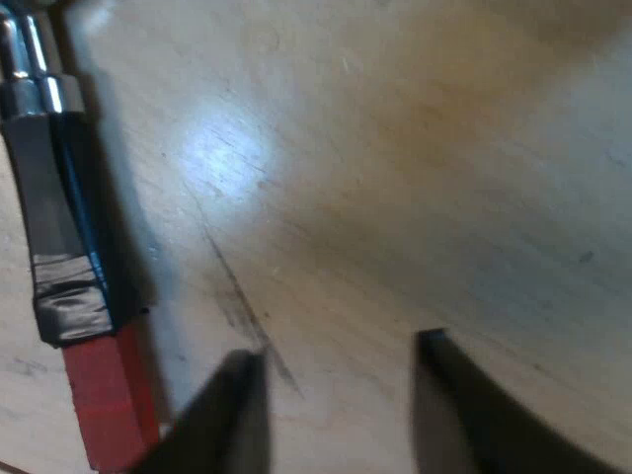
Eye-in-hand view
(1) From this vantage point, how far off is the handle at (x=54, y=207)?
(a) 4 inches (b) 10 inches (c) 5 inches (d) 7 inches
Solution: d
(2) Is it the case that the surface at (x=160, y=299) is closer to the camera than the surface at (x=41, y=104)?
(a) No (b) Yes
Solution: a
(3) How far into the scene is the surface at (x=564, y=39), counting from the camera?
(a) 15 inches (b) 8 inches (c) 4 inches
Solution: b
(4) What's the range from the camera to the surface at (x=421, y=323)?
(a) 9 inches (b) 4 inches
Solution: a
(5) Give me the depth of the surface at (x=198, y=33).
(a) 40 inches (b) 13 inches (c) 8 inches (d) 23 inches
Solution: c
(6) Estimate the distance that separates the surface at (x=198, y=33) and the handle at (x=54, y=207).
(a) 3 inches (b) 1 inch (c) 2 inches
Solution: a
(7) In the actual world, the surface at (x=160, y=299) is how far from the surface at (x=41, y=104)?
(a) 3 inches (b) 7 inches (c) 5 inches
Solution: a
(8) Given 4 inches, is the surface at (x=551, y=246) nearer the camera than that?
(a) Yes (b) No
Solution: b
